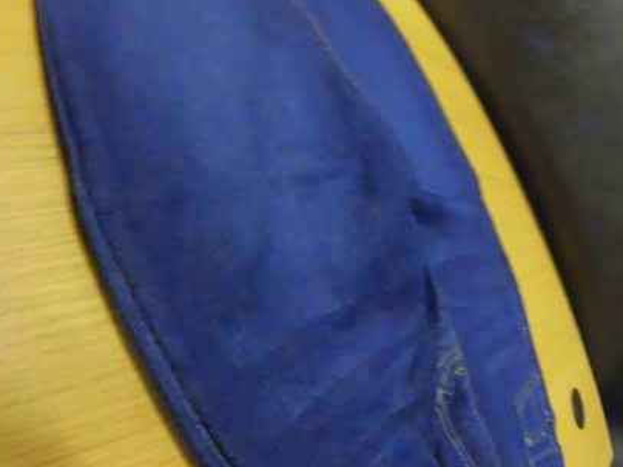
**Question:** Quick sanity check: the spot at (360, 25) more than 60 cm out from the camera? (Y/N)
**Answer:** N

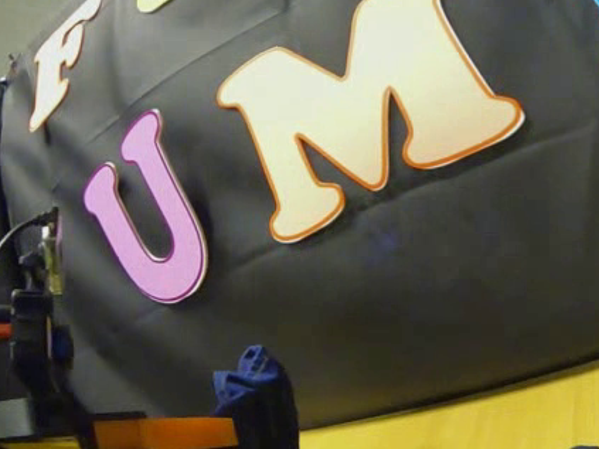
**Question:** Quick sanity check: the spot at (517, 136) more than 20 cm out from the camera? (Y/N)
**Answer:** Y

